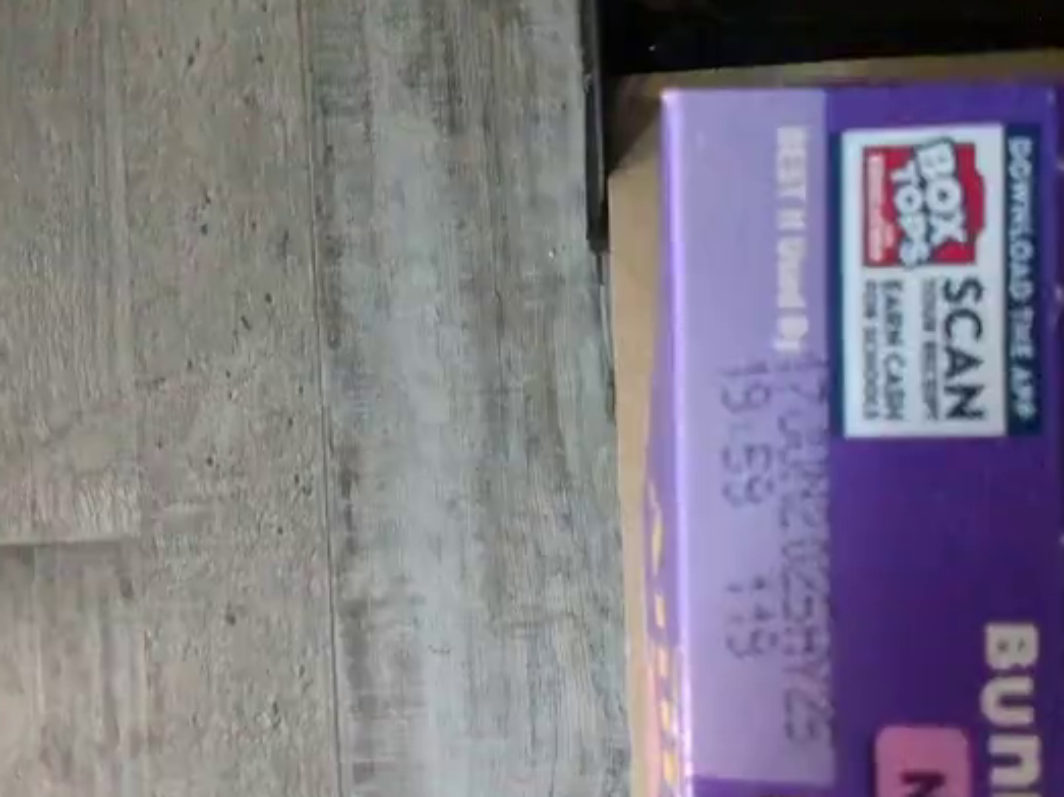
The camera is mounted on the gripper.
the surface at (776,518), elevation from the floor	0.276 metres
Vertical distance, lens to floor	0.375 metres
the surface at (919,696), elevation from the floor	0.276 metres
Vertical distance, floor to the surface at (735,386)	0.276 metres
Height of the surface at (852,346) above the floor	0.277 metres
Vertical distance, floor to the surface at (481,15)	0.000 metres
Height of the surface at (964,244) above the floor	0.278 metres
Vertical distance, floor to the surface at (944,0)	0.127 metres
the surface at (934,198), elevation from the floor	0.277 metres
